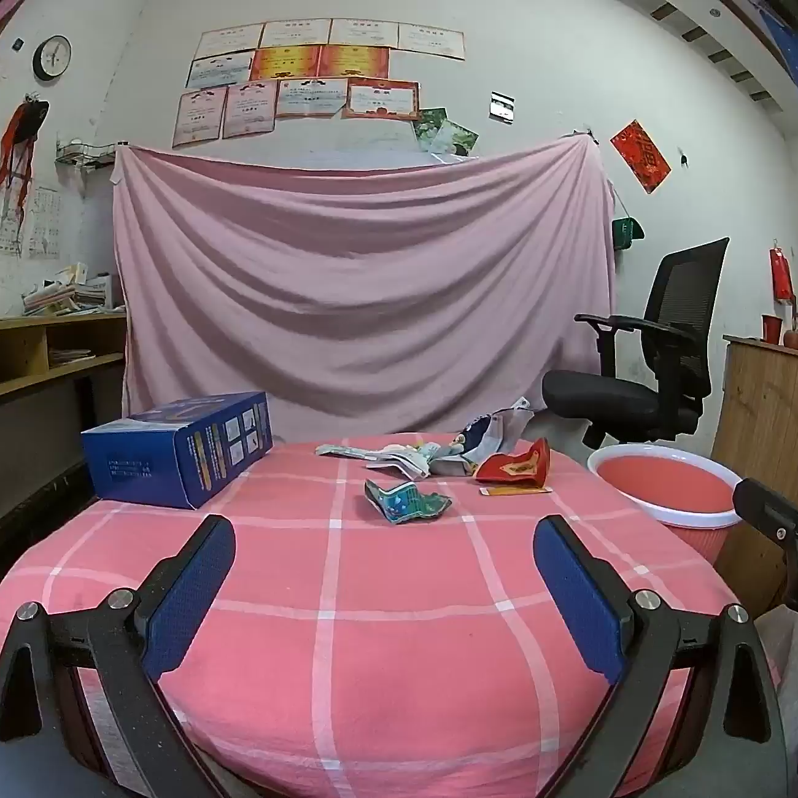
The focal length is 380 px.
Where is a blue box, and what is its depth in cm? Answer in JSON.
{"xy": [182, 447], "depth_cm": 28.6}
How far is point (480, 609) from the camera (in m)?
0.19
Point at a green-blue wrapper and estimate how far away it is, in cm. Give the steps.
Pixel: (406, 501)
Edge pixels: (370, 501), (450, 506)
Size in pixels = √((450 - 370)² + (506 - 501)²) = 80 px
Real size ≈ 6.6 cm
Distance from the camera = focal length · real size / size in pixels = 380 · 6.6 / 80 = 31.4 cm
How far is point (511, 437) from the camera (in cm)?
43.0
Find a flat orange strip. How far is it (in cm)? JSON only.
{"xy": [512, 491], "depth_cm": 35.3}
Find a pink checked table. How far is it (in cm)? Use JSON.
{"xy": [316, 614], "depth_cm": 19.3}
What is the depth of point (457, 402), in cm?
128.3
